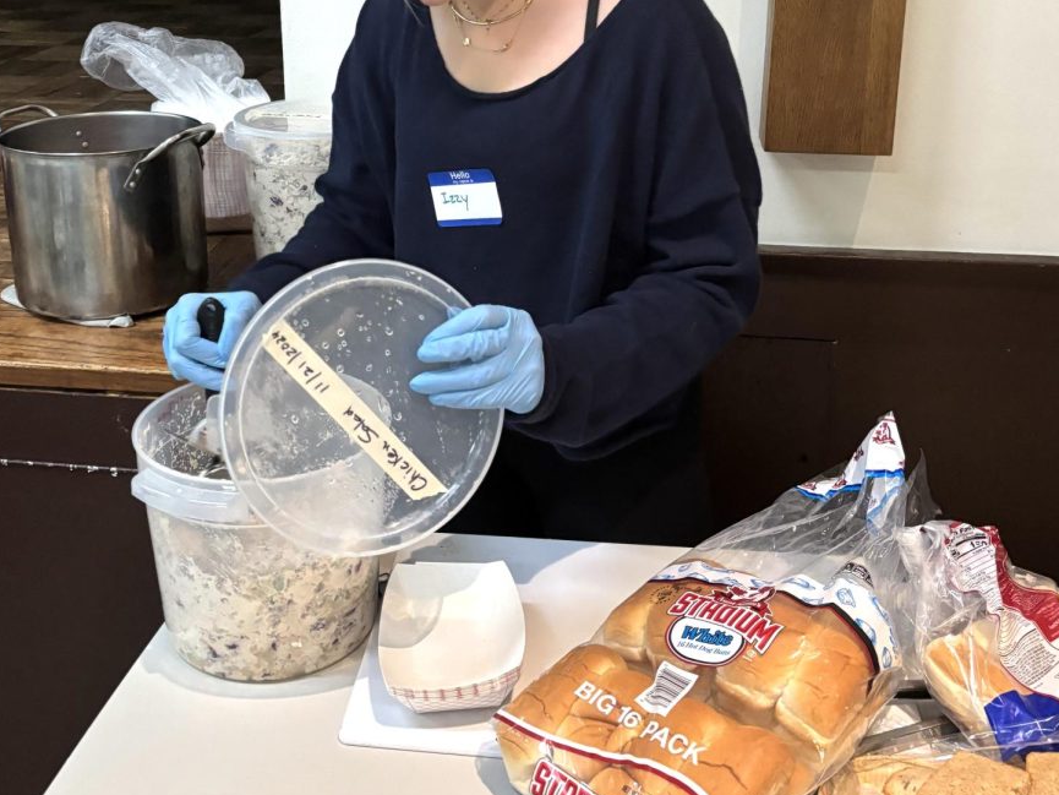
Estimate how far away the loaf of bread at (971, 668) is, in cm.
92.8
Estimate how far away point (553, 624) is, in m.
1.116
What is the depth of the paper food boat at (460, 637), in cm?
101.0
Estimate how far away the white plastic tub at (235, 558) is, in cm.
101.4
